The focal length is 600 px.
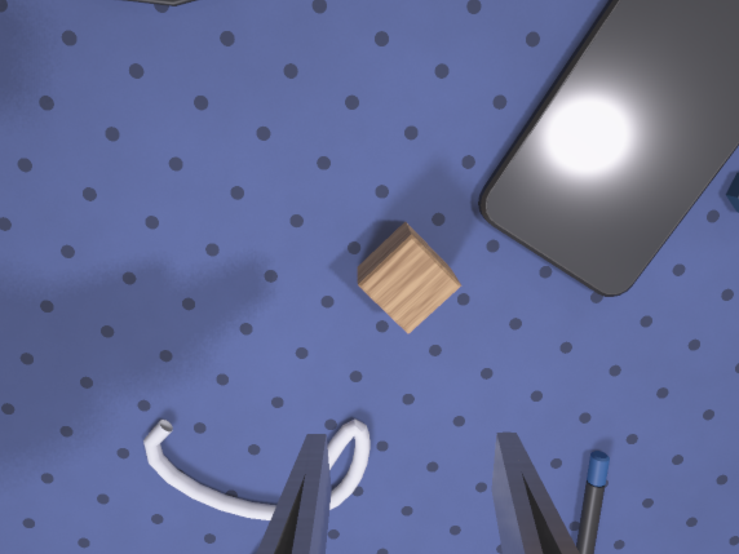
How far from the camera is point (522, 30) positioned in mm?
218

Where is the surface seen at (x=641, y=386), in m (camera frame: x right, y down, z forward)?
(0.118, 0.048, 0.259)

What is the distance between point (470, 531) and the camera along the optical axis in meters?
0.276

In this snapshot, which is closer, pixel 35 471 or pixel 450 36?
pixel 450 36

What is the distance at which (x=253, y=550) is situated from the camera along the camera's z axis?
10.83 inches

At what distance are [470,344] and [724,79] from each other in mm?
137

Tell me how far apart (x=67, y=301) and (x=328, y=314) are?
0.339ft

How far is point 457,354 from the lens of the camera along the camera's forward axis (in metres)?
0.252

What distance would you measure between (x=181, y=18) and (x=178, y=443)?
0.557 ft

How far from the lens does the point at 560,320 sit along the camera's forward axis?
0.249 m

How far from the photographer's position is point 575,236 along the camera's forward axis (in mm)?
231

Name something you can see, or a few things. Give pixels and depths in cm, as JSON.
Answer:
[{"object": "cube", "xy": [407, 278], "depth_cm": 21.4}, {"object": "phone", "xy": [645, 115], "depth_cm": 21.9}]

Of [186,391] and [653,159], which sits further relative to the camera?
[186,391]

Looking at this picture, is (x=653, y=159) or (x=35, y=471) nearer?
(x=653, y=159)

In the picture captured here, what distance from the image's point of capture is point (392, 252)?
0.213m

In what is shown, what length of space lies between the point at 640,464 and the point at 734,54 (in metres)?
0.174

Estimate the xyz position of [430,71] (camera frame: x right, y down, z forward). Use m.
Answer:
(0.023, -0.076, 0.221)

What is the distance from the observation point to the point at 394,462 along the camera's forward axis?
26.5 centimetres
